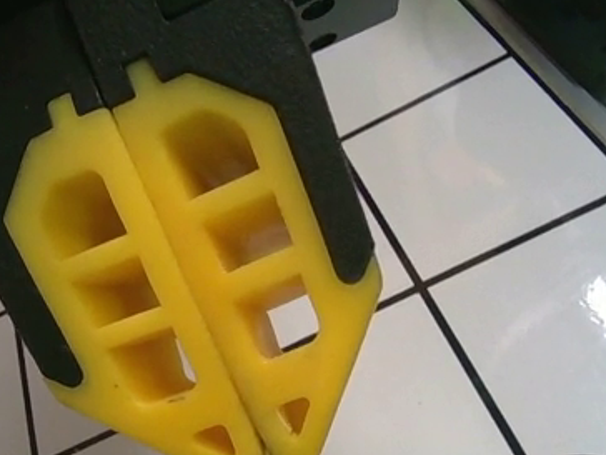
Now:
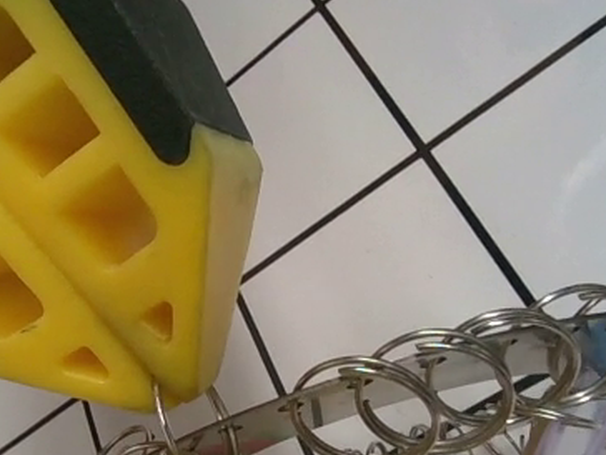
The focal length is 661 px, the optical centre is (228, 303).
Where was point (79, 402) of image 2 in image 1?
out of view
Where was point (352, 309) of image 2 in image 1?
[338, 422]
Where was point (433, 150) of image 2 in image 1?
[430, 289]
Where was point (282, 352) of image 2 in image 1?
out of view
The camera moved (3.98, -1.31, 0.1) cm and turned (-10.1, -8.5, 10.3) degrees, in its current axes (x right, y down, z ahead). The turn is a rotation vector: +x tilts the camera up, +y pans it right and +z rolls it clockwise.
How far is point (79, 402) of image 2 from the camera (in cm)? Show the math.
Match in image 1: out of view, so can't triangulate
Depth ≈ 33.6 cm
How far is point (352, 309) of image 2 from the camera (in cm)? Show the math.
Match in image 1: (338, 422)
Lens distortion: small
With the camera's turn undone = (338, 422) rotated by (10.1, 8.5, -10.3) degrees = (449, 276)
Parallax in x = 449 - 352 = 97 px
Pixels from centre = 449 - 228 = 221 px
Depth = (focal length · move right - pixels from centre · move ahead) / parallax = (661 · 3.98 - 221 · 0.1) / 97 = (2630.78 - 22.1) / 97 = 2608.68 / 97 = 26.9 cm
